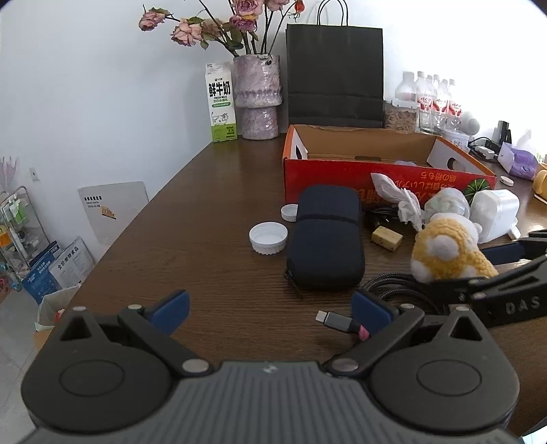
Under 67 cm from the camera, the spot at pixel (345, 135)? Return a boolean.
True
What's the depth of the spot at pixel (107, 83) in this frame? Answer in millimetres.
Approx. 696 mm
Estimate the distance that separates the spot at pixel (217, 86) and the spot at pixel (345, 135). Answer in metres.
Approx. 0.382 m
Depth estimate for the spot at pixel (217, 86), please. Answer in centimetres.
Approx. 61.3 cm
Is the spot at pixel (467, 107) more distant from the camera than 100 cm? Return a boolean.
False
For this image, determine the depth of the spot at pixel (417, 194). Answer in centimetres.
Approx. 30.3 cm
